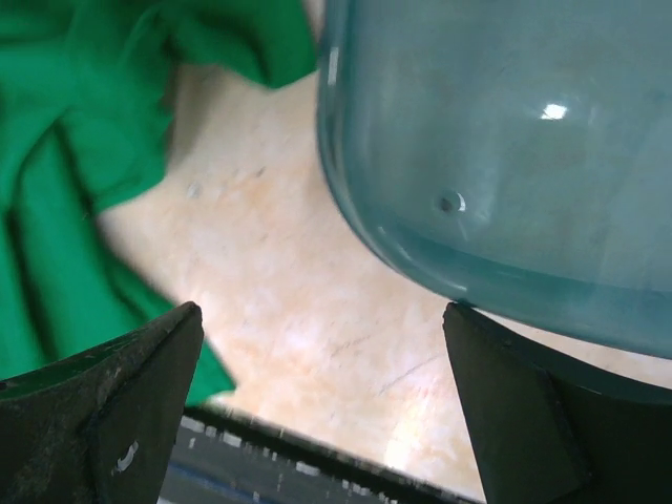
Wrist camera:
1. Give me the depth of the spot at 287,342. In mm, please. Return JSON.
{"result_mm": 266}
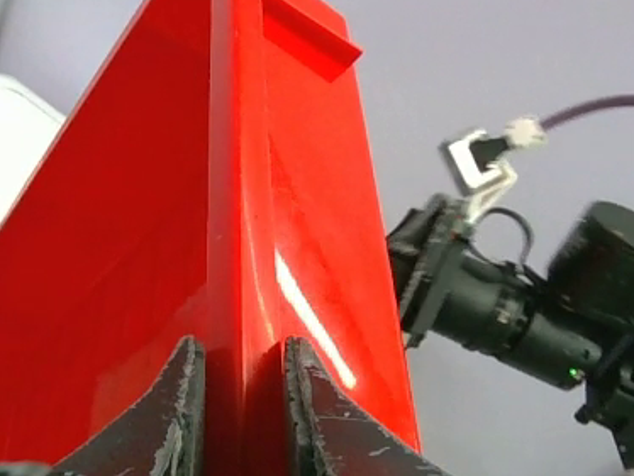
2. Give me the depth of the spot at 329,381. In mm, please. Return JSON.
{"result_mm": 114}
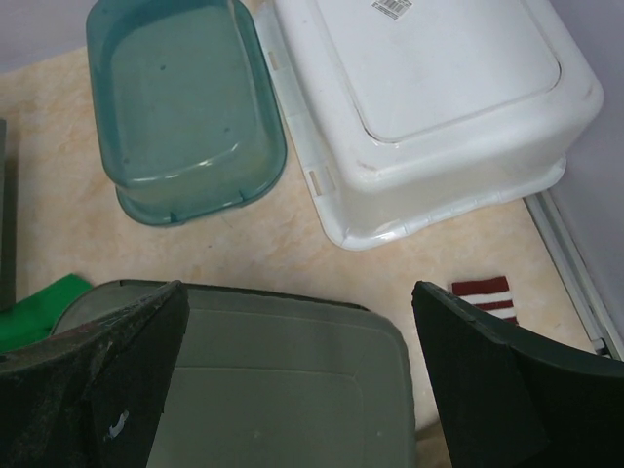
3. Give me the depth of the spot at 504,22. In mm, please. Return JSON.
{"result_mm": 378}
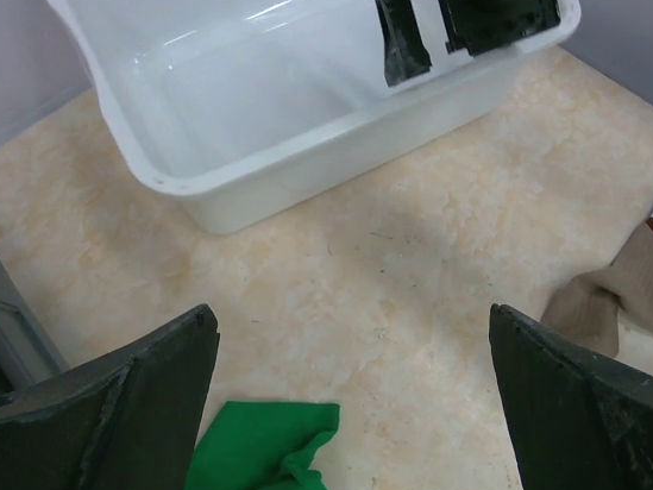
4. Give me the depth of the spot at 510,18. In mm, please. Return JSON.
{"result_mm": 322}
